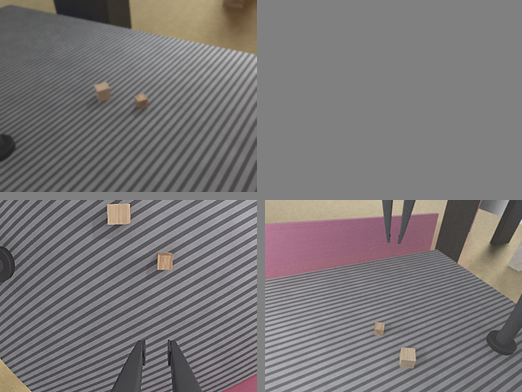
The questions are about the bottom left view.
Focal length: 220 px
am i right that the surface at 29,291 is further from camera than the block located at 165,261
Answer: Yep
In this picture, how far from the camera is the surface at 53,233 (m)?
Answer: 0.466 m
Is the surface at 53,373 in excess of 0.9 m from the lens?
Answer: Nope
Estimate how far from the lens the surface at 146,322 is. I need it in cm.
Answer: 52.2 cm
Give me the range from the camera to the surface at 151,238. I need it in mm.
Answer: 446 mm
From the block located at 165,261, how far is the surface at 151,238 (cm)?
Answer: 5.9 cm
